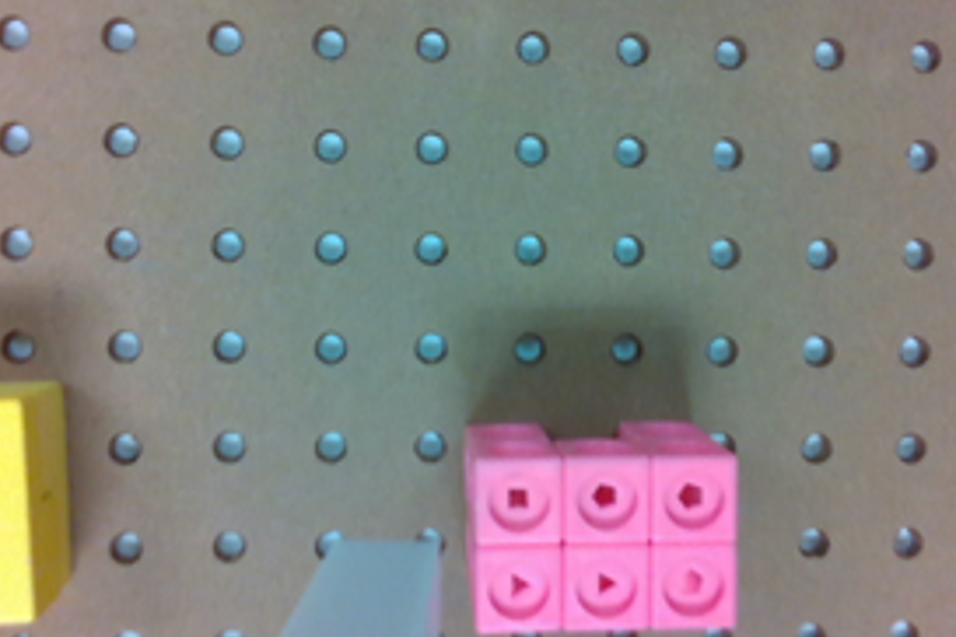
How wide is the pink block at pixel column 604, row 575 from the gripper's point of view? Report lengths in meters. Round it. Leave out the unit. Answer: 0.02
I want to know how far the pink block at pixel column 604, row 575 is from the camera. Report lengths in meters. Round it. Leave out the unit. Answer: 0.24
